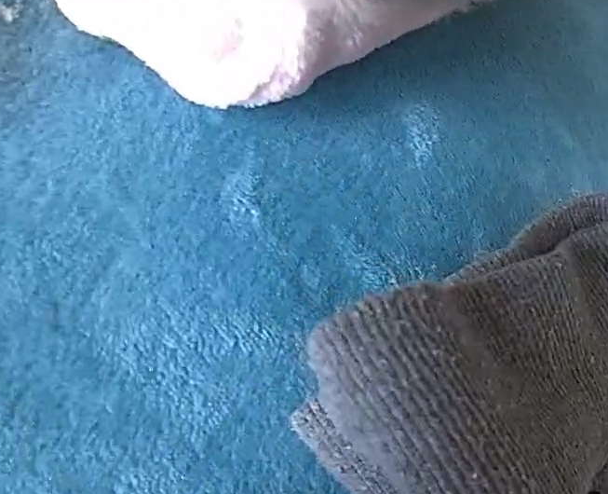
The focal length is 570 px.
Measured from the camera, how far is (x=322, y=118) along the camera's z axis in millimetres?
148

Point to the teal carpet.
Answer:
(59,397)

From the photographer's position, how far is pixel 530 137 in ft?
0.616

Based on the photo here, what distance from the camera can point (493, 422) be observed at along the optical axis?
8.7 centimetres

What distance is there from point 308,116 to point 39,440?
9.7cm

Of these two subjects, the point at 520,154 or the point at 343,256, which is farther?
the point at 520,154

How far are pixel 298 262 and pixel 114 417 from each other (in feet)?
0.175

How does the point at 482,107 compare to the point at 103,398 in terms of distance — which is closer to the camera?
the point at 103,398

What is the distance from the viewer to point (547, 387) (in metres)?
0.100

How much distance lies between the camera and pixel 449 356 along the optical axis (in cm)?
9.0

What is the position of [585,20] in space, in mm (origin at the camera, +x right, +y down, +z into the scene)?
(128, -118, 245)

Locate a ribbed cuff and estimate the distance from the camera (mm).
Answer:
(496,369), 95 mm

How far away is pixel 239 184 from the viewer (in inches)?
5.15

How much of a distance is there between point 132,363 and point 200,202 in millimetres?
37

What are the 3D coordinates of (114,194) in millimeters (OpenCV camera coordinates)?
(-40, -12, 117)

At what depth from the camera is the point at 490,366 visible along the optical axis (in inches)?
3.70

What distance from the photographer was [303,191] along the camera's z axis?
138 millimetres

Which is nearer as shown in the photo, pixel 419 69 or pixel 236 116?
pixel 236 116

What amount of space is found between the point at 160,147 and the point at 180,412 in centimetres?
5.6
